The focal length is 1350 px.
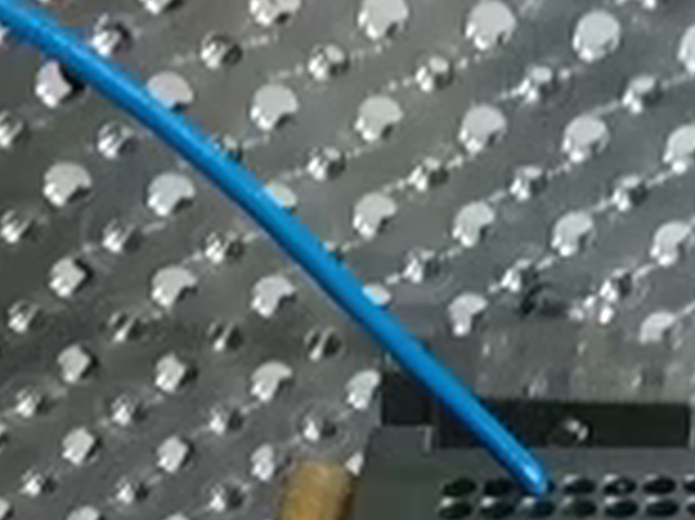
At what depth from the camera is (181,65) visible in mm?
309

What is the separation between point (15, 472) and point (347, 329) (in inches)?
3.70

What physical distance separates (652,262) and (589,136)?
0.035 meters

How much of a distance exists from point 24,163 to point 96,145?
0.017 m

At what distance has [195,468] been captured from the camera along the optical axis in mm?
350

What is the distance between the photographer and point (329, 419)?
0.340 meters

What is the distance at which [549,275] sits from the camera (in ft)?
1.045

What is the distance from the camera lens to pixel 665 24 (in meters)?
0.291

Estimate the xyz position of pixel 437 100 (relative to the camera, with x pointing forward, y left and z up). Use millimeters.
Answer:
(305, -20, 36)

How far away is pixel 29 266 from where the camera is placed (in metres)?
0.333

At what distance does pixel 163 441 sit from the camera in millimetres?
349

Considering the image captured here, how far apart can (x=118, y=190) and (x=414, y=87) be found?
7.3cm

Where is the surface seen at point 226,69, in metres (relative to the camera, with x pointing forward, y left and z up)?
(0.308, 0.026, 0.042)

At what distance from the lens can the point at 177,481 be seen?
35.3 centimetres

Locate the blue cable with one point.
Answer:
[177,132]
